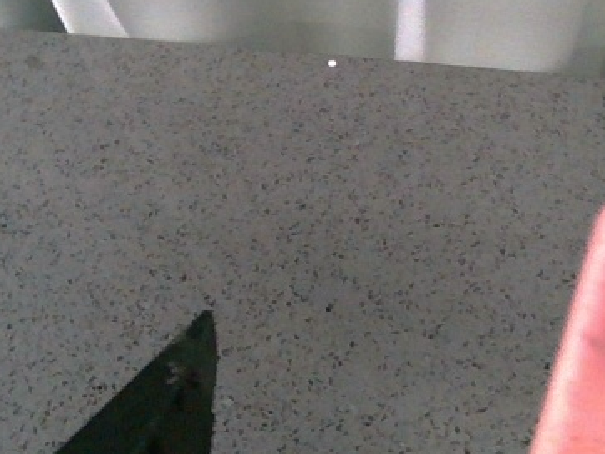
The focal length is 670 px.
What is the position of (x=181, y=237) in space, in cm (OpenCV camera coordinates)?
(-5.4, 0.4, 30.3)

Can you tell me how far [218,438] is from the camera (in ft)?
0.826

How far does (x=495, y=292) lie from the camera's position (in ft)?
0.877

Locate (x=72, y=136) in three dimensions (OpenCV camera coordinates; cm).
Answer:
(-11.9, -4.8, 34.7)

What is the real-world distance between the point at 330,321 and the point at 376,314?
1.9cm

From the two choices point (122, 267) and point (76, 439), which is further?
point (122, 267)

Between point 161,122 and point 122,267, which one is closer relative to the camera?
point 122,267

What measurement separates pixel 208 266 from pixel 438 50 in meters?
0.160

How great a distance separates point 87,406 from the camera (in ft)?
0.872

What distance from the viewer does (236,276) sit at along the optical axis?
28.8cm

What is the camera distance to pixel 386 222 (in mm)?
292

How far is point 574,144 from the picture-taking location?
0.301m

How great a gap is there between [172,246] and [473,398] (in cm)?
14.3

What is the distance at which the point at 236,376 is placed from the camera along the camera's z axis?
0.866 ft

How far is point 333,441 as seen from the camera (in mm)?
245

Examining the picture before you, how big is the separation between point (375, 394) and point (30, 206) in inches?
7.42

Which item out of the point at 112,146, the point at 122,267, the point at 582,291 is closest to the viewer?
the point at 582,291

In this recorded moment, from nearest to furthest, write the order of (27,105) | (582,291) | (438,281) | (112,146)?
(582,291), (438,281), (112,146), (27,105)

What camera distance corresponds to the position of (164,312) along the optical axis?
28.4cm

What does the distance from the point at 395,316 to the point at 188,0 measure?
20.8 cm

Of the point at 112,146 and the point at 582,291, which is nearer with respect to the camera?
the point at 582,291

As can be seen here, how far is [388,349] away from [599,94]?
0.167m

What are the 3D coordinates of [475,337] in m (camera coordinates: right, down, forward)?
(0.067, 0.043, 0.258)
